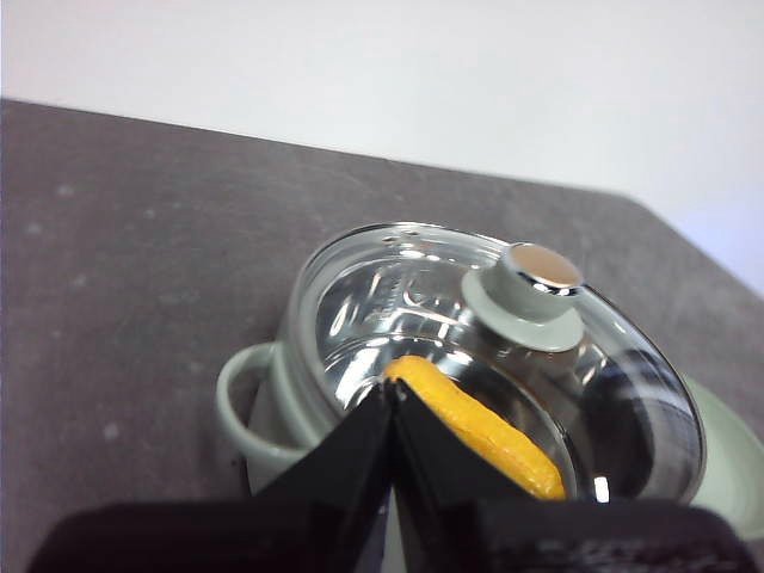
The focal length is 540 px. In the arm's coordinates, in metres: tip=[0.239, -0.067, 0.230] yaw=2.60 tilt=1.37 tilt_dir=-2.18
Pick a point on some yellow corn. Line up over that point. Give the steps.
Yellow corn: at (484, 423)
Going straight down, the gripper lands: below the image
Offset right in the image ≈ 0.088 m
Offset up in the image ≈ 0.116 m
Image right, in the arm's axes = (cos(yaw), sin(yaw)) = (cos(2.60), sin(2.60)) = (-0.857, 0.516)
Image up, in the arm's axes = (-sin(yaw), cos(yaw)) = (-0.516, -0.857)
Move = offset right * image right + offset up * image up = 0.088 * (-0.857, 0.516) + 0.116 * (-0.516, -0.857) = (-0.135, -0.054) m
Target = tip + move = (0.239, -0.067) + (-0.135, -0.054) = (0.104, -0.121) m
Length of the move = sqrt((-0.135)^2 + (-0.054)^2) = 0.145 m
Lined up before the move (within 0.02 m)? 0.145 >= 0.02, so no
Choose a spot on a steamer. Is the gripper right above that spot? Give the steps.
Steamer: at (281, 412)
Going straight down, the gripper lands: below the image
Offset right in the image ≈ -0.023 m
Offset up in the image ≈ 0.087 m
Image right, in the arm's axes = (cos(yaw), sin(yaw)) = (cos(2.60), sin(2.60)) = (-0.857, 0.516)
Image up, in the arm's axes = (-sin(yaw), cos(yaw)) = (-0.516, -0.857)
Move = offset right * image right + offset up * image up = -0.023 * (-0.857, 0.516) + 0.087 * (-0.516, -0.857) = (-0.025, -0.086) m
Target = tip + move = (0.239, -0.067) + (-0.025, -0.086) = (0.214, -0.153) m
Length of the move = sqrt((-0.025)^2 + (-0.086)^2) = 0.090 m
Lined up (within 0.02 m)? 0.090 >= 0.02, so no
